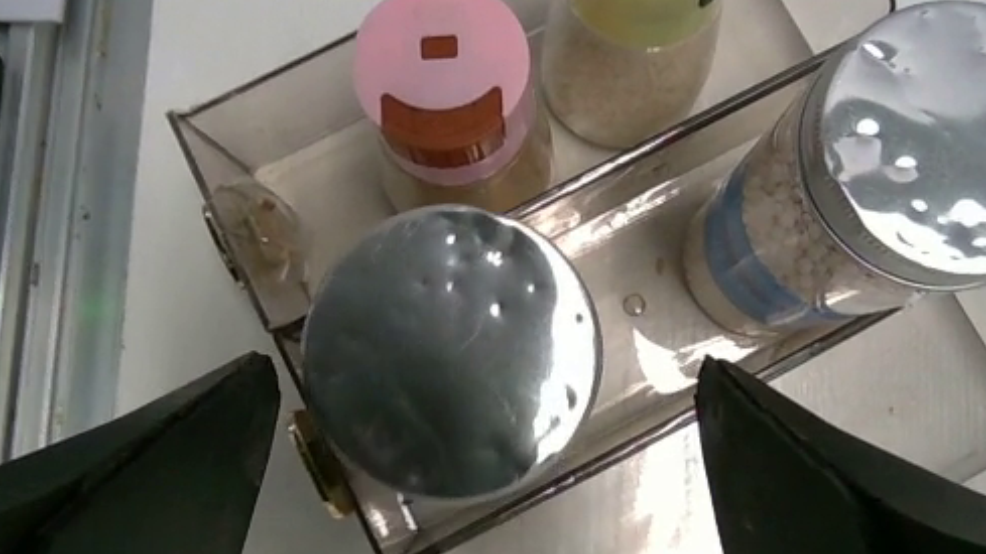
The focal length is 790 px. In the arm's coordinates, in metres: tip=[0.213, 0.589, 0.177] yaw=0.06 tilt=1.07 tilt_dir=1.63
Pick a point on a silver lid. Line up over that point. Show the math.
Silver lid: at (452, 347)
Where the gripper would land: (485, 375)
Offset right in the image ≈ -0.006 m
Offset up in the image ≈ 0.005 m
Image right, in the arm's axes = (cos(yaw), sin(yaw)) = (cos(0.06), sin(0.06)) = (0.998, 0.060)
Image up, in the arm's axes = (-sin(yaw), cos(yaw)) = (-0.060, 0.998)
Move = offset right × image right + offset up × image up = -0.006 × (0.998, 0.060) + 0.005 × (-0.060, 0.998) = (-0.006, 0.005) m
Goal = tip + move = (0.213, 0.589) + (-0.006, 0.005) = (0.207, 0.594) m
Length of the move = √((-0.006)² + 0.005²) = 0.008 m
Lined up to begin with (within 0.02 m)? 0.008 < 0.02, so yes
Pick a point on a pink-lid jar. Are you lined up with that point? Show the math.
Pink-lid jar: at (444, 55)
Where the gripper would land: (485, 375)
Offset right in the image ≈ -0.013 m
Offset up in the image ≈ 0.084 m
Image right, in the arm's axes = (cos(yaw), sin(yaw)) = (cos(0.06), sin(0.06)) = (0.998, 0.060)
Image up, in the arm's axes = (-sin(yaw), cos(yaw)) = (-0.060, 0.998)
Move = offset right × image right + offset up × image up = -0.013 × (0.998, 0.060) + 0.084 × (-0.060, 0.998) = (-0.018, 0.083) m
Goal = tip + move = (0.213, 0.589) + (-0.018, 0.083) = (0.195, 0.672) m
Length of the move = √((-0.018)² + 0.083²) = 0.085 m
Lined up (within 0.02 m)? 0.085 ≥ 0.02, so no
